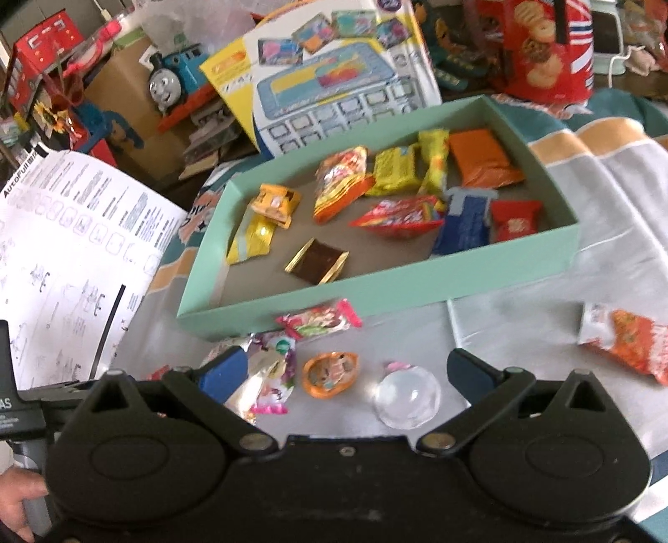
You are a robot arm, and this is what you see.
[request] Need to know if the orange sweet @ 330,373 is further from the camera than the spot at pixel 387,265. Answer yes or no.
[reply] no
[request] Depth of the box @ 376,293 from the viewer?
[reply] 24.5cm
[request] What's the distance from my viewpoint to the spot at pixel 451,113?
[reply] 34.4cm
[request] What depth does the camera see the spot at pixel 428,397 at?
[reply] 21.5cm
